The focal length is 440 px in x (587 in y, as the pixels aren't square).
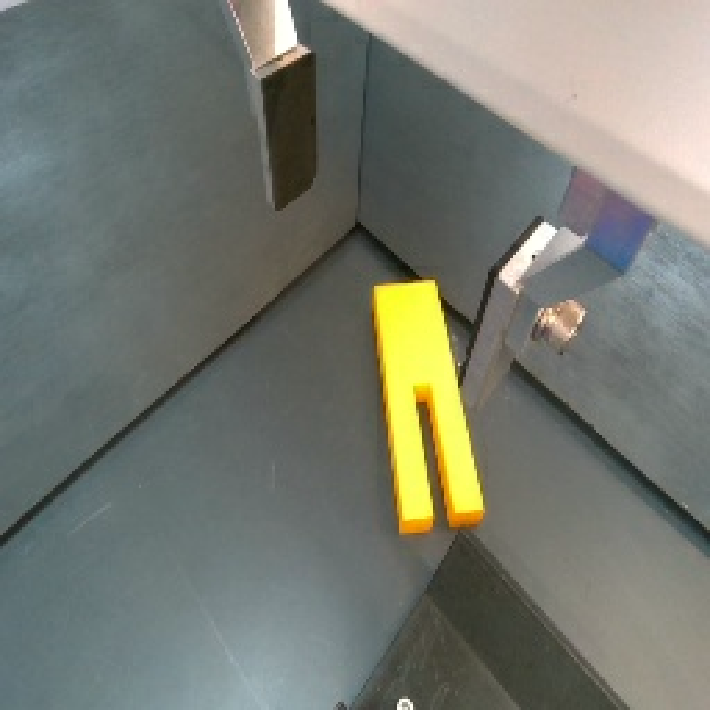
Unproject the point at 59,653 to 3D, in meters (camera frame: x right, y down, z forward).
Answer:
(-0.170, 0.131, 0.255)

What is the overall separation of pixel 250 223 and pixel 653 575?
34.0 cm

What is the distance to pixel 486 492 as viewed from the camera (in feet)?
0.980

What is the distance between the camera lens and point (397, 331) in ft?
1.103

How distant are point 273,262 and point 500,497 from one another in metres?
0.224

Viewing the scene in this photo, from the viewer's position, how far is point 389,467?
0.308m

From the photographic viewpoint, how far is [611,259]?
0.089 meters

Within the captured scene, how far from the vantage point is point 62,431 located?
293mm

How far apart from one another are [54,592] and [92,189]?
0.199m

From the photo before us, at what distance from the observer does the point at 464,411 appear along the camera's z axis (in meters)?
0.327

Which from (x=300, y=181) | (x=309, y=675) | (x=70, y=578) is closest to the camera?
(x=300, y=181)

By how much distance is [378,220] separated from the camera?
0.397 meters

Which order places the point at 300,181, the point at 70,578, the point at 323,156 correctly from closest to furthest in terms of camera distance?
the point at 300,181, the point at 70,578, the point at 323,156

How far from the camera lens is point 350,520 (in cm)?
29.0

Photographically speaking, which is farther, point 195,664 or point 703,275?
point 703,275

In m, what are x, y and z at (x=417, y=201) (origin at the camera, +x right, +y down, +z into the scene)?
(0.062, -0.102, 0.377)

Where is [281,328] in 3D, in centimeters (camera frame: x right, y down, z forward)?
(-5.4, -1.8, 36.3)

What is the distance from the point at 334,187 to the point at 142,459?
232mm

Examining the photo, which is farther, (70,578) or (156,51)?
(156,51)

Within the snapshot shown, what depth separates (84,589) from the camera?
0.888 feet

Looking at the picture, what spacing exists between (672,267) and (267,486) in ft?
0.964

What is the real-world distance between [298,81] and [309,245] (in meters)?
0.231

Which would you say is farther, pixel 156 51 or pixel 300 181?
pixel 156 51
